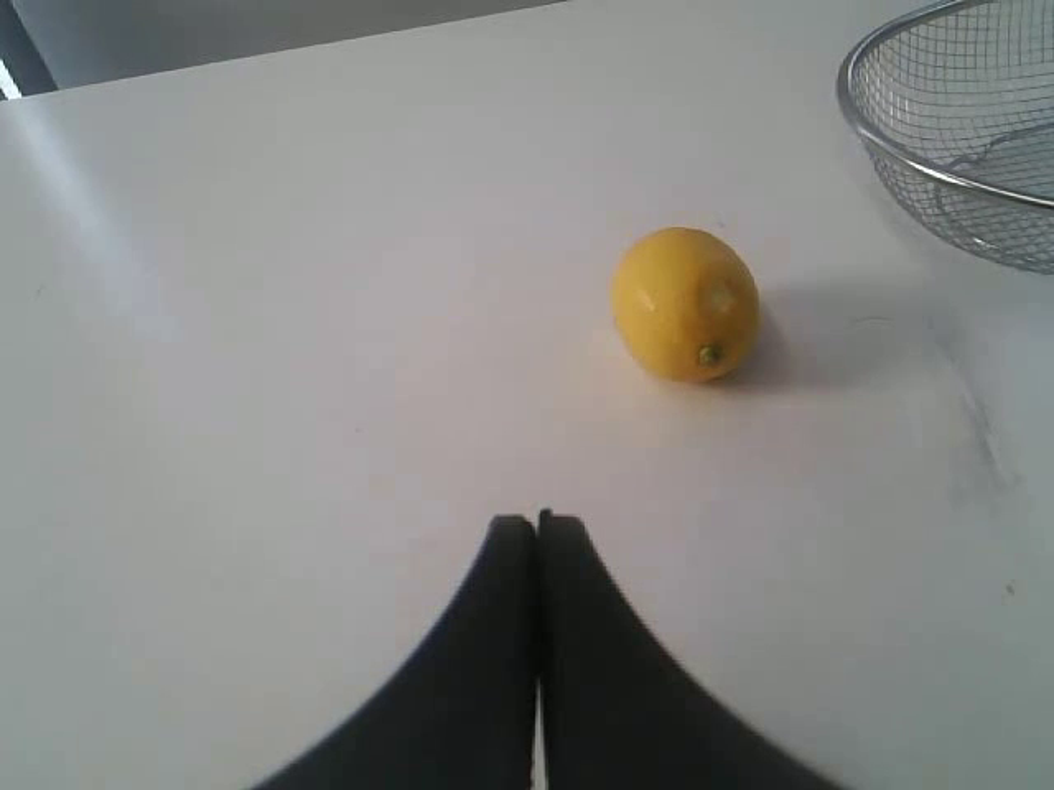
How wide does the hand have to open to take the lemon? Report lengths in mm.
~52 mm.
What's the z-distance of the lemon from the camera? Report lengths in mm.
~282 mm.
